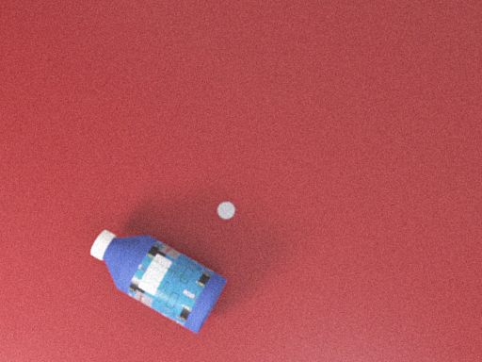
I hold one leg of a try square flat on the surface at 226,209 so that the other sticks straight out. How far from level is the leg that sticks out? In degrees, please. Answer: 90
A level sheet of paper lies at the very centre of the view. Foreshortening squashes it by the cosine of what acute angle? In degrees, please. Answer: 9
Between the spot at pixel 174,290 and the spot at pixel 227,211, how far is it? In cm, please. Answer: 11.8
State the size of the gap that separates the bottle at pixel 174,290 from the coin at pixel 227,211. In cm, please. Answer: 6.1
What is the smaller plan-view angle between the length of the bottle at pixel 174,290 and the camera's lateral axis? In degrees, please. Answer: 29
